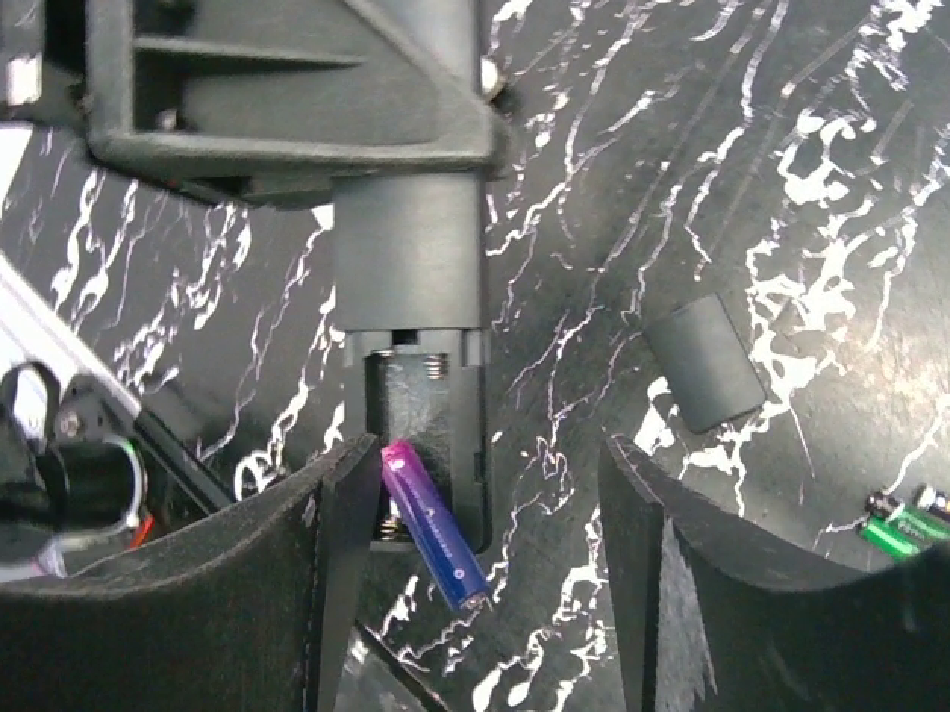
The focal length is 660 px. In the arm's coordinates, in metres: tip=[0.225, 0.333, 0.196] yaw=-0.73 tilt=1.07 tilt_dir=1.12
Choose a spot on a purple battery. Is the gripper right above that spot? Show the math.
Purple battery: at (408, 484)
Where the gripper would land: (499, 448)
Offset right in the image ≈ -0.019 m
Offset up in the image ≈ -0.007 m
Image right, in the arm's axes = (cos(yaw), sin(yaw)) = (cos(-0.73), sin(-0.73)) = (0.745, -0.667)
Image up, in the arm's axes = (-sin(yaw), cos(yaw)) = (0.667, 0.745)
Move = offset right × image right + offset up × image up = -0.019 × (0.745, -0.667) + (-0.007) × (0.667, 0.745) = (-0.019, 0.007) m
Target = tip + move = (0.225, 0.333) + (-0.019, 0.007) = (0.206, 0.340) m
Distance to move = √((-0.019)² + 0.007²) = 0.02025 m
Lined up (within 0.02 m)? 0.02025 ≥ 0.02, so no
